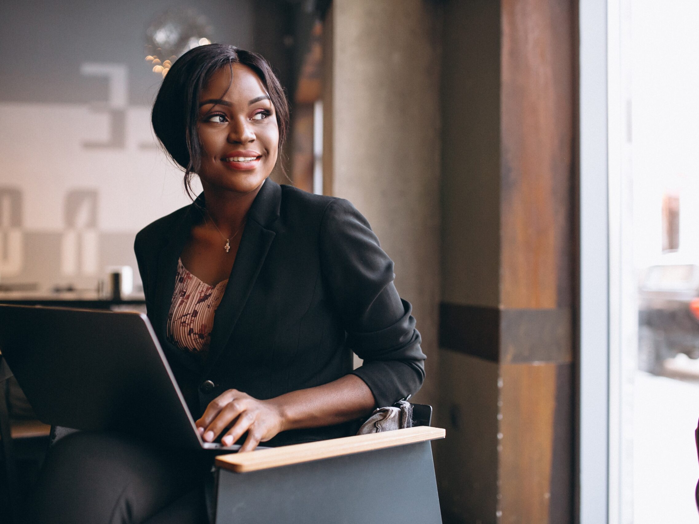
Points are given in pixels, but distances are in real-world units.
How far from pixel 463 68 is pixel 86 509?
2.10 m

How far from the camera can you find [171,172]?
534 centimetres

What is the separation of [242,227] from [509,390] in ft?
4.00

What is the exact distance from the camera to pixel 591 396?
200 centimetres

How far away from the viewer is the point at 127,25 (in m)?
5.70

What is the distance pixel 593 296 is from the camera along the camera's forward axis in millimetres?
2013

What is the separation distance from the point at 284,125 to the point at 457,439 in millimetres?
1554

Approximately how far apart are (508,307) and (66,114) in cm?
526

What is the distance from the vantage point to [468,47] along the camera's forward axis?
2.28 metres

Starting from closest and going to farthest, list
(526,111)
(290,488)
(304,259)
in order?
(290,488)
(304,259)
(526,111)

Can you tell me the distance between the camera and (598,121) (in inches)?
80.0

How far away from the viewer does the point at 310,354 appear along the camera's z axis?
3.61 feet

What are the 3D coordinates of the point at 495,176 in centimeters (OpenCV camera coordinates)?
(53, -31, 204)

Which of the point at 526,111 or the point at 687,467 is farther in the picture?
the point at 687,467

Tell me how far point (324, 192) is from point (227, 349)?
1612mm

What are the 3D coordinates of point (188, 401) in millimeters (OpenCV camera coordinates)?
(-325, 283, 1114)

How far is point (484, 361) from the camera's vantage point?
2087 millimetres

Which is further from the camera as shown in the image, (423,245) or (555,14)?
(423,245)

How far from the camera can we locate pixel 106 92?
223 inches

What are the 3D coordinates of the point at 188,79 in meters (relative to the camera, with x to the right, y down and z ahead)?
(-0.33, -0.37, 1.11)

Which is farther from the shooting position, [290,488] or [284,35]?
[284,35]

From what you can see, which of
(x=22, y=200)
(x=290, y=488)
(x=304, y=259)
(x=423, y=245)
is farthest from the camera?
(x=22, y=200)

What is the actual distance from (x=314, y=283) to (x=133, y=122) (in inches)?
210
